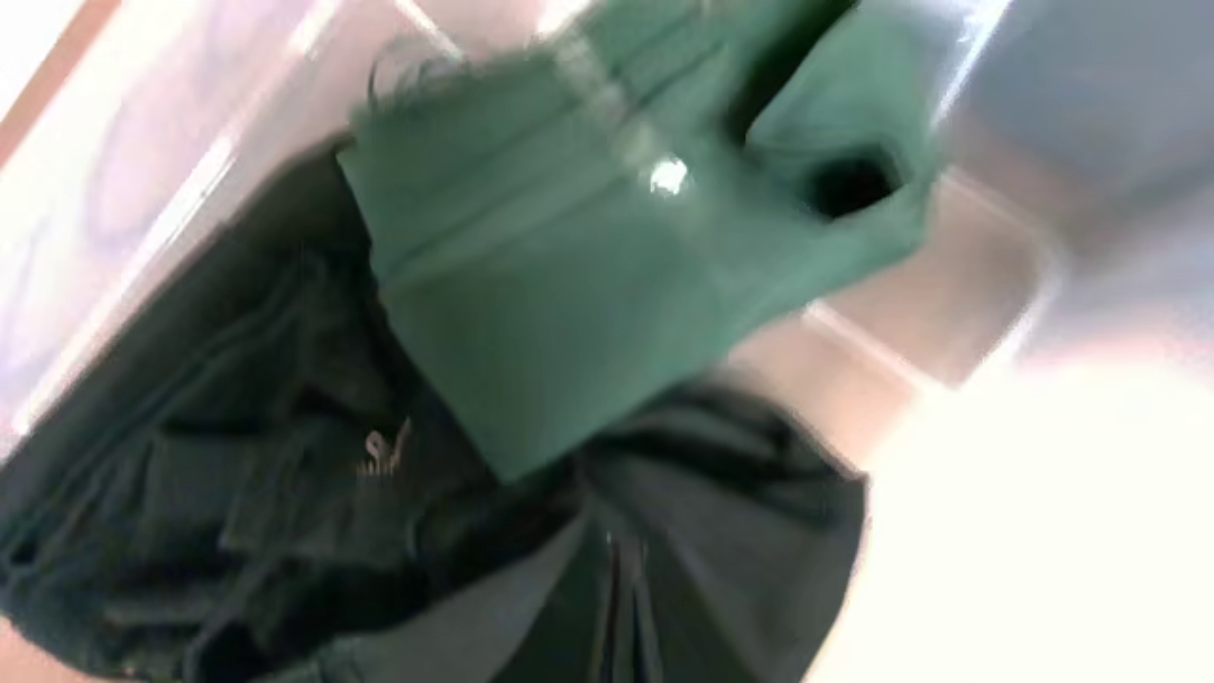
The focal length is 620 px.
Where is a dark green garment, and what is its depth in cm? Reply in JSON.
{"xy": [647, 181], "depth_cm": 19.1}
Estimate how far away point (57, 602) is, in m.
0.206
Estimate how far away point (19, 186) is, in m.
0.336
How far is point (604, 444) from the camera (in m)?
0.207
